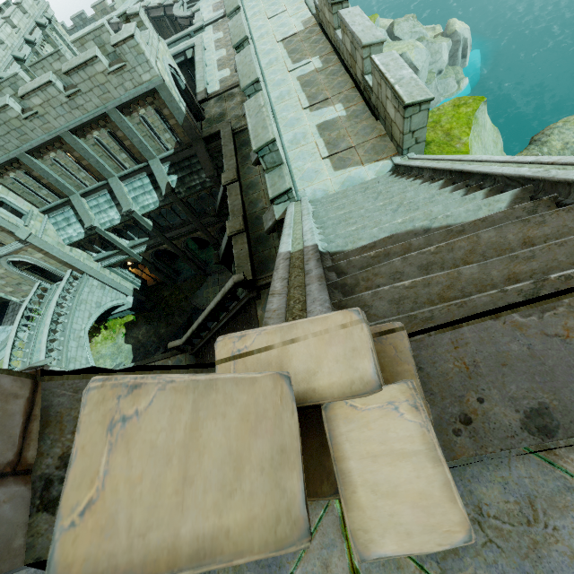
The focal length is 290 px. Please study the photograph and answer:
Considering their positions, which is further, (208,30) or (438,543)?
(208,30)

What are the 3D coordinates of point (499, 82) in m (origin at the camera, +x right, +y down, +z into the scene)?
(30.95, -29.90, 41.88)

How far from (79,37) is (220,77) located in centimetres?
986

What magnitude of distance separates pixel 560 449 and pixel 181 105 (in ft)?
66.1

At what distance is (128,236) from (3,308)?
817 inches

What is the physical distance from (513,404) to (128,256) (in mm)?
26977

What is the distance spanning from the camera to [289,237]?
14.1 ft

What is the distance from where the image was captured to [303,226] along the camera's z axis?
459cm

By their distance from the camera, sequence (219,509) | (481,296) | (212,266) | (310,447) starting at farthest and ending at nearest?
(212,266) → (481,296) → (310,447) → (219,509)

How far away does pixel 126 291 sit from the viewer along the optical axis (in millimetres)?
25953

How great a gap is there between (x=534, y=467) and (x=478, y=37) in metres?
66.7

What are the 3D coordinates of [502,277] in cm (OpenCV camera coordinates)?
(154, -7, 205)

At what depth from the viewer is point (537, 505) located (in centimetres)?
111

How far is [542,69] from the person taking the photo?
4097cm

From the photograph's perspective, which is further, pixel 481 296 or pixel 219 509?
pixel 481 296

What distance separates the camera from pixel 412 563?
115cm

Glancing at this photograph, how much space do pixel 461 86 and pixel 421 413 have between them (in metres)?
48.1

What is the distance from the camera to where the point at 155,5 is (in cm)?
3562

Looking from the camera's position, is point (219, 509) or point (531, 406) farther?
point (531, 406)

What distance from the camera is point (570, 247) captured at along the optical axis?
2.01 meters

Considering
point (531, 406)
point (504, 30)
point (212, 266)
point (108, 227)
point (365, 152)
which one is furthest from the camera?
point (504, 30)

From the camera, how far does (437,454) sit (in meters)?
0.93

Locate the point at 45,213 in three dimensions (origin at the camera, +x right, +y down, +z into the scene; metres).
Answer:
(-17.45, -5.34, 20.72)
